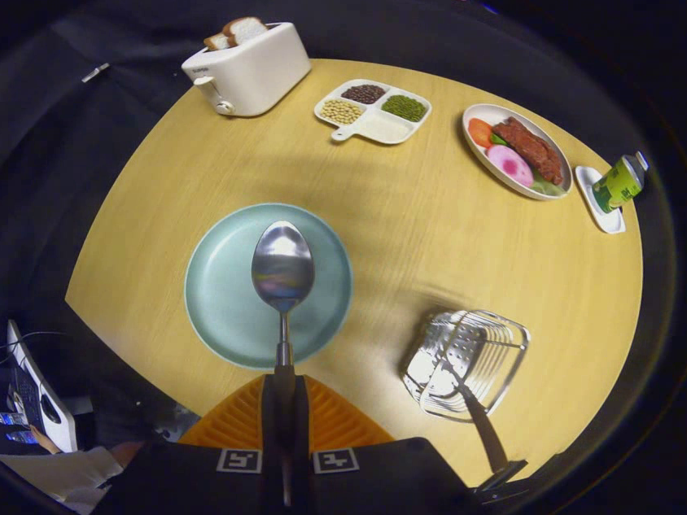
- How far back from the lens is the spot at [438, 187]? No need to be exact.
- 32 centimeters
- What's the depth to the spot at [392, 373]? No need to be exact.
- 26 centimeters
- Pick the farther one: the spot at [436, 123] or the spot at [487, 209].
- The spot at [436, 123]
